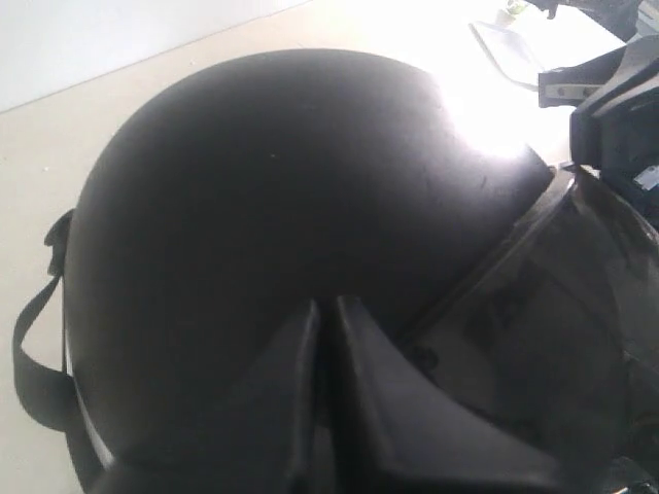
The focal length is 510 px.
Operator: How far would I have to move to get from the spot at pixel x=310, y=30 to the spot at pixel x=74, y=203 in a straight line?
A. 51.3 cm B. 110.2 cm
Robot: A
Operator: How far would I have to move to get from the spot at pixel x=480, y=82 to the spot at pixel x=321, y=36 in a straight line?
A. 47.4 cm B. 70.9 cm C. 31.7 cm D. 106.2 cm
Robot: C
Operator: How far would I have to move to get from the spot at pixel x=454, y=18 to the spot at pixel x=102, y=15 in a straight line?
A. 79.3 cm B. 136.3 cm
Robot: A
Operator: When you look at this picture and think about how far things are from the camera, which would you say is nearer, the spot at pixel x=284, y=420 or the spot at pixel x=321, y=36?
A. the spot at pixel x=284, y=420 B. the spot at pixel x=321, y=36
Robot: A
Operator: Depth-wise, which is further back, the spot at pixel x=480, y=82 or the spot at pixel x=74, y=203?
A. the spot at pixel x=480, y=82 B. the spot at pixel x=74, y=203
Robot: A
